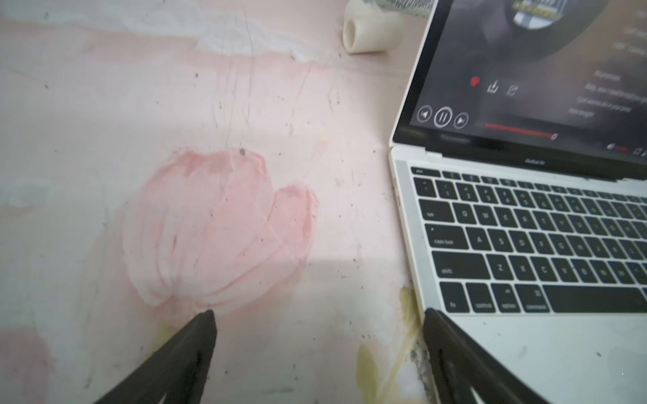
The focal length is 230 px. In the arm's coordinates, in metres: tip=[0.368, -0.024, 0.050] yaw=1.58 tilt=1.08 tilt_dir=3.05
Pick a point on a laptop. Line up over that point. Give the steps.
Laptop: pixel (517, 157)
Spot straight below the gripper: (309, 332)
Offset right in the image ~ 0.193 m
Offset up in the image ~ 0.135 m
Image right, in the arm's axes = (cos(yaw), sin(yaw)) = (cos(1.58), sin(1.58)) = (-0.009, 1.000)
Image up, in the arm's axes = (-sin(yaw), cos(yaw)) = (-1.000, -0.009)
Move = offset right * image right + offset up * image up = 0.193 * (-0.009, 1.000) + 0.135 * (-1.000, -0.009) = (-0.137, 0.192) m
New position = tip + move = (0.368, -0.024) + (-0.137, 0.192) = (0.231, 0.168) m
Length of the move = sqrt((-0.137)**2 + 0.192**2) = 0.236 m
Already lined up (within 0.02 m)? 0.236 >= 0.02, so no
